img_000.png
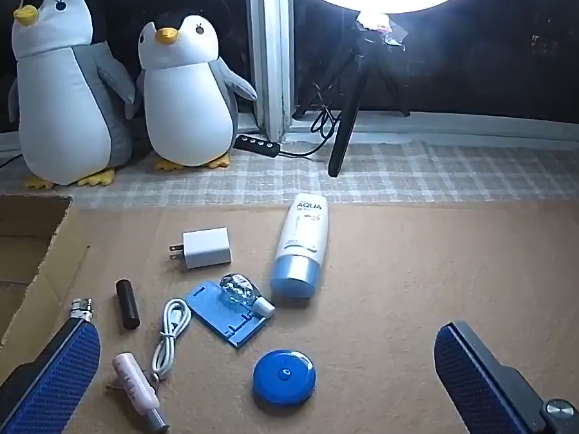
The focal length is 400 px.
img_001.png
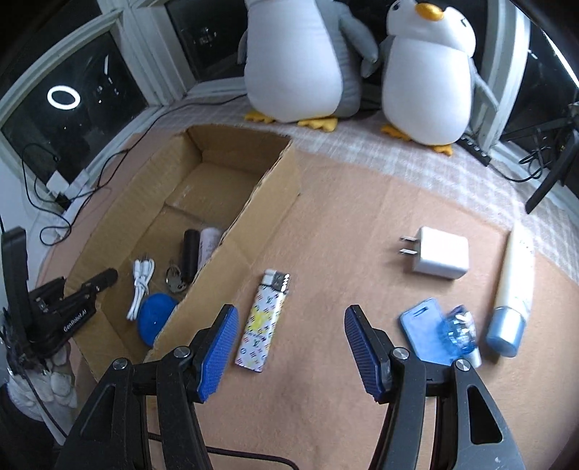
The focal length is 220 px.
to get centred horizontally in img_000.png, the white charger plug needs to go right.
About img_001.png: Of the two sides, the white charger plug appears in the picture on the right.
